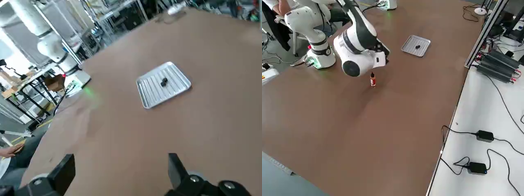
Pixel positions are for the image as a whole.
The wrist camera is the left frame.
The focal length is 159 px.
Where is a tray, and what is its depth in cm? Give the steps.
Pixel: (153, 92)
Edge pixels: (140, 94), (182, 73)
Size in the image = √((182 − 140)² + (94 − 73)²) = 47 px
Physical size ≈ 20.0 cm
Distance from the camera = focal length × physical size / size in the image = 159 × 20.0 / 47 = 67.7 cm
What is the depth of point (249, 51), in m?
0.567
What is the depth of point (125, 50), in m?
1.286
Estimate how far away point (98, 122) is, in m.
0.727
